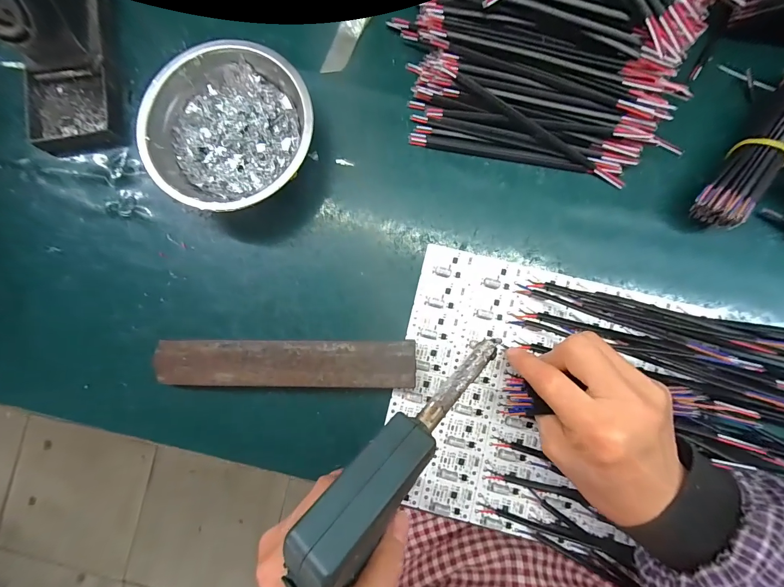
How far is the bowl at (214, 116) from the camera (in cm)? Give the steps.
Edge pixels: (135, 122), (314, 122)
True size ≈ 14.0 cm
Size in pixels = 314 - 135 = 179 px
Focal length ≈ 340 px
Depth = focal length · true size / size in pixels = 340 · 14.0 / 179 = 26.6 cm
